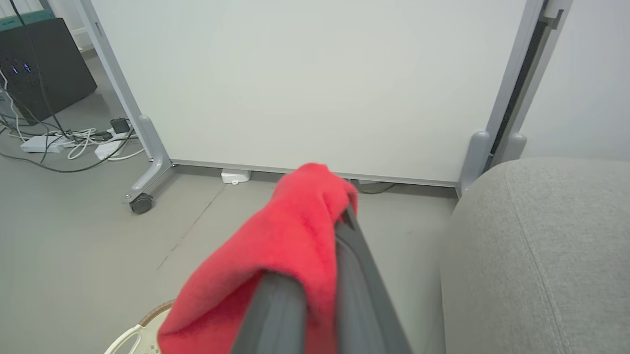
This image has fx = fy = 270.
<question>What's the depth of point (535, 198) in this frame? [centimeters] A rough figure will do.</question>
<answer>The camera is 31cm from point (535, 198).</answer>
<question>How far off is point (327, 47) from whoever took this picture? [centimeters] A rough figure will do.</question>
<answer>About 59cm.</answer>
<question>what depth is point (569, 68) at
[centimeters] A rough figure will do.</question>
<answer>50cm or so.</answer>
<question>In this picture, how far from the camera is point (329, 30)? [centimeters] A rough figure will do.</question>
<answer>56cm or so.</answer>
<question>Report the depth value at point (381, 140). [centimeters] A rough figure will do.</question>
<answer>About 70cm.</answer>
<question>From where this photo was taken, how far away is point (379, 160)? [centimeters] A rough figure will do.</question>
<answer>The depth is 74cm.</answer>
